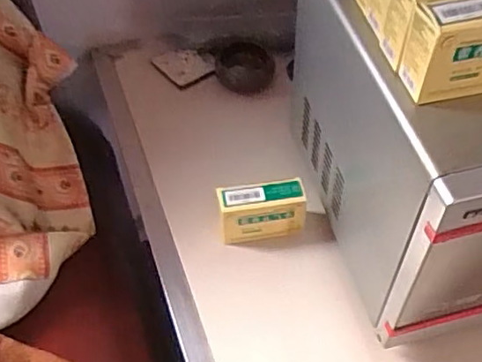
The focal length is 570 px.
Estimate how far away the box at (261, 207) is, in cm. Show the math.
Edges: (220, 217), (306, 206)
Actual span ≈ 11.0 cm
Span in pixels = √((306 − 220)² + (217 − 206)²) = 87 px
Depth = focal length × actual span / span in pixels = 570 × 11.0 / 87 = 72.1 cm
